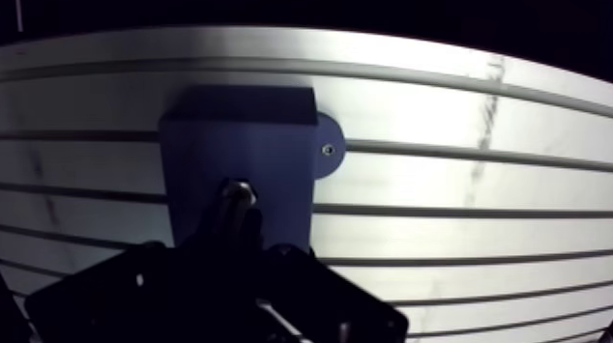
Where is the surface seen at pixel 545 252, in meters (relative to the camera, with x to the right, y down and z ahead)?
(0.227, 0.076, 0.292)

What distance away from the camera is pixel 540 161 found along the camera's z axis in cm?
25.3

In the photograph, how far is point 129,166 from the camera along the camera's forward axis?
0.812ft

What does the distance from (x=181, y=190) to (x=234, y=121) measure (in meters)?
0.045

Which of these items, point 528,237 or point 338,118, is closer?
point 338,118

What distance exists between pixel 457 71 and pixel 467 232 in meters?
0.132

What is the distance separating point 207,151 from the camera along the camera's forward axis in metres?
0.167

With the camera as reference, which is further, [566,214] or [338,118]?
[566,214]

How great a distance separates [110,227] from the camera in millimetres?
272

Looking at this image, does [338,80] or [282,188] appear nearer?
[282,188]

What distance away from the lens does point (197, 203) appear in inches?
7.08

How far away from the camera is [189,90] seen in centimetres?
20.3

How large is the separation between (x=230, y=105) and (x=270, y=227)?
0.065 meters

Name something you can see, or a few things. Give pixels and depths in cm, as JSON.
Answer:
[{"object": "small metal screw", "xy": [328, 150], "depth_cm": 23.6}, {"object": "slim silver-grey metal bolt", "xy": [240, 192], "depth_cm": 17.3}, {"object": "rounded blue ear", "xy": [336, 130], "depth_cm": 22.9}]

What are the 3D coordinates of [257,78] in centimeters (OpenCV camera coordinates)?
(-3.0, -5.7, 22.2)

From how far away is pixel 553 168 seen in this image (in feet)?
0.826

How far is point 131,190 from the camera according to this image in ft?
0.842

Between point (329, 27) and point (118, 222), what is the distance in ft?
0.712
